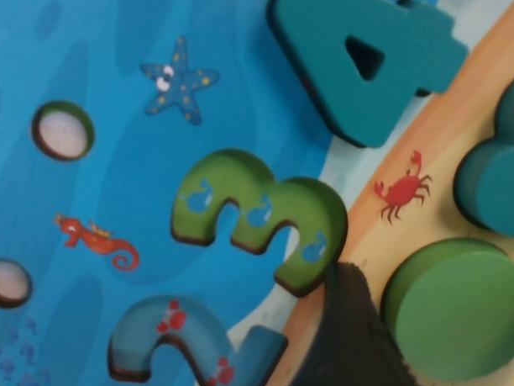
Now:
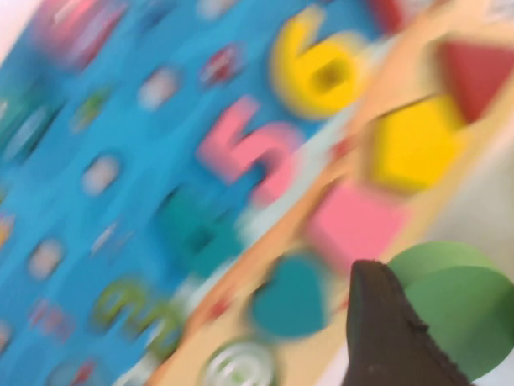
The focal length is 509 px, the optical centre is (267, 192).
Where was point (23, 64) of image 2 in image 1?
out of view
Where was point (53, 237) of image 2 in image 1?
[82, 85]
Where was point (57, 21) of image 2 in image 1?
out of view
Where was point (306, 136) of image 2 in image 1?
out of view
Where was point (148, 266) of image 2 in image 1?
[268, 125]
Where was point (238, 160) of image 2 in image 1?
out of view
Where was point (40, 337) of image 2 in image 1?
[91, 272]
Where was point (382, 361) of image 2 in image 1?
on the gripper
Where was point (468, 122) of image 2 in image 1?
out of view
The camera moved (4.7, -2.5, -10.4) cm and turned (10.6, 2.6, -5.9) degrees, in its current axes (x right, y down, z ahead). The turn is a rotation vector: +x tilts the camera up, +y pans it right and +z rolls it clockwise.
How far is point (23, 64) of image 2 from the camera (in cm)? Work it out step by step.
In image 1: out of view, so can't triangulate
Depth ≈ 20.6 cm
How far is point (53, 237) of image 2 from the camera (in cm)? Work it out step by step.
In image 1: (82, 85)
Lens distortion: small
Corrected for the turn = (82, 85) rotated by (-10.6, -2.6, 5.9) degrees = (68, 160)
Shift in y = 160 - 237 = -77 px
Pixels from centre = 160 - 192 = -32 px
Depth = (focal length · move down - pixels from centre · move ahead) / shift = (509 · (-2.5) - (-32) · (-10.4)) / (-77) = (-1272.5 - 332.8) / (-77) = -1605.3 / (-77) = 20.8 cm
